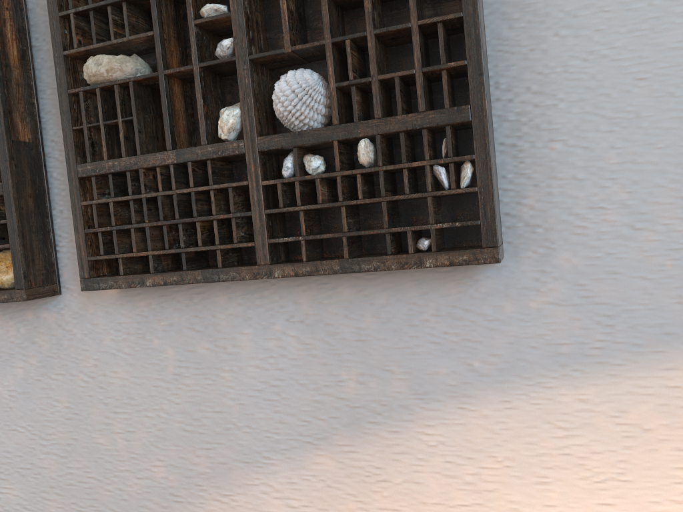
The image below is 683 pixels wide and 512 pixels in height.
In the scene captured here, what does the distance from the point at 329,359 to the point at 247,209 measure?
0.19 m

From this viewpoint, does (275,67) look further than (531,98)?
Yes

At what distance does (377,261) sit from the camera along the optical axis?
56 cm

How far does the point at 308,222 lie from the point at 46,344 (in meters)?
0.42

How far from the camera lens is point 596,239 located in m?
0.56

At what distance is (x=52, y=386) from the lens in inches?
30.3

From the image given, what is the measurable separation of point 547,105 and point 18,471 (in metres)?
0.80

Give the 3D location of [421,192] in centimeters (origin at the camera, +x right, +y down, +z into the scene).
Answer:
(8, -6, 60)

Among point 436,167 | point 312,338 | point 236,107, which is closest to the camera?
point 436,167

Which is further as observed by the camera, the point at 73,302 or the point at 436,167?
the point at 73,302

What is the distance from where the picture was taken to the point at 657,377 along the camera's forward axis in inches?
21.4

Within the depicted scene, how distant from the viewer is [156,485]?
2.36 feet

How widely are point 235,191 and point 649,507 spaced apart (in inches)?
19.8

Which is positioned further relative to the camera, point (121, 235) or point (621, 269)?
point (121, 235)

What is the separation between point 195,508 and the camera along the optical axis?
0.70 metres

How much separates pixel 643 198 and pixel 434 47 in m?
0.24

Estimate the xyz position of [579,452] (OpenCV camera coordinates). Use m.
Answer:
(0.23, 0.19, 0.57)

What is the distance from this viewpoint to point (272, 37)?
2.08ft

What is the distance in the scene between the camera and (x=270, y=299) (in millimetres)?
665

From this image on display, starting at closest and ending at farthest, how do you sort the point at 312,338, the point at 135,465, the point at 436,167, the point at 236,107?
1. the point at 436,167
2. the point at 236,107
3. the point at 312,338
4. the point at 135,465

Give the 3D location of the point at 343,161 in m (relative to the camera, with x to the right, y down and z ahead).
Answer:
(0.00, -0.09, 0.58)

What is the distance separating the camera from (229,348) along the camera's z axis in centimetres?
68

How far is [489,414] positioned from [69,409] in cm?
53
